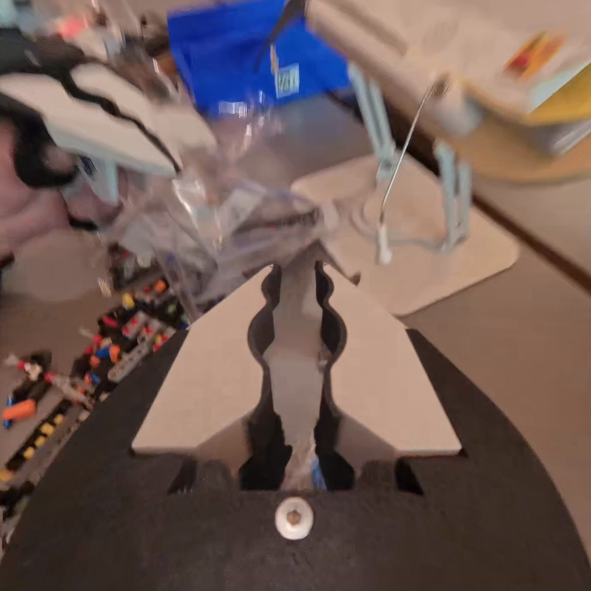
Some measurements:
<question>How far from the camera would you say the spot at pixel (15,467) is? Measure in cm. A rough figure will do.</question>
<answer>21 centimeters</answer>
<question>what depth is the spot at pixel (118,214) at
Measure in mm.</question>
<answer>257 millimeters</answer>
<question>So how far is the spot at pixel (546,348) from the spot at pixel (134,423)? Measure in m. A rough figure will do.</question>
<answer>0.30 meters</answer>
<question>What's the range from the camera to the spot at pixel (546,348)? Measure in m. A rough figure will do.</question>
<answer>0.25 meters</answer>
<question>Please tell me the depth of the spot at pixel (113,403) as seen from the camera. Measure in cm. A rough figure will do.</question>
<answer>7 centimeters</answer>
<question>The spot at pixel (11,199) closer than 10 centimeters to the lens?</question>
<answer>no</answer>
